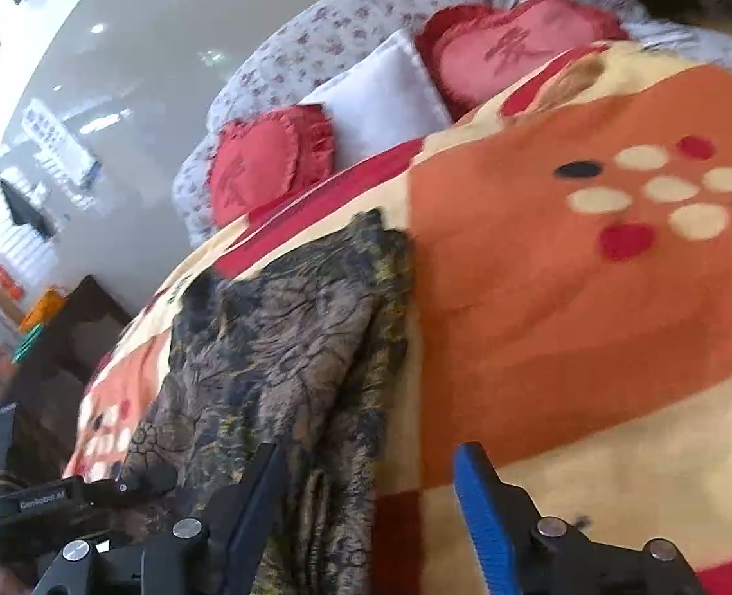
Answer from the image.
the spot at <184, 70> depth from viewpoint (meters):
1.070
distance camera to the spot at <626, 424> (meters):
0.136
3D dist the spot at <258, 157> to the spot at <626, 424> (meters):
0.775
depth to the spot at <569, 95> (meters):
0.314
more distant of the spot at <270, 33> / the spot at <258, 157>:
spot at <270, 33>
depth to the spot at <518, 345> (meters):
0.176
